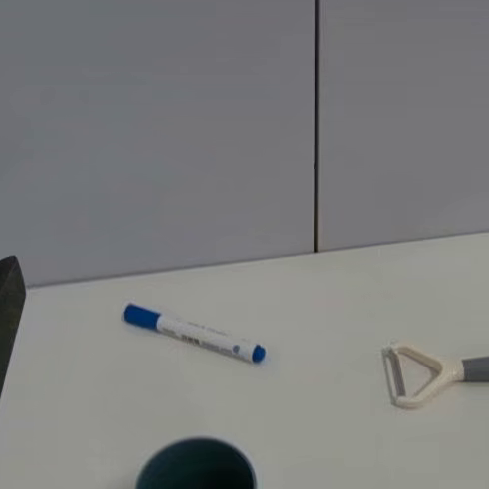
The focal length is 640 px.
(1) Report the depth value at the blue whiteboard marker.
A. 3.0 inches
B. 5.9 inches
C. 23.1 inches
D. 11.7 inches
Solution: C
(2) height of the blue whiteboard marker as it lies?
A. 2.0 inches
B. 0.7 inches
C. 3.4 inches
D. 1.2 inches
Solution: B
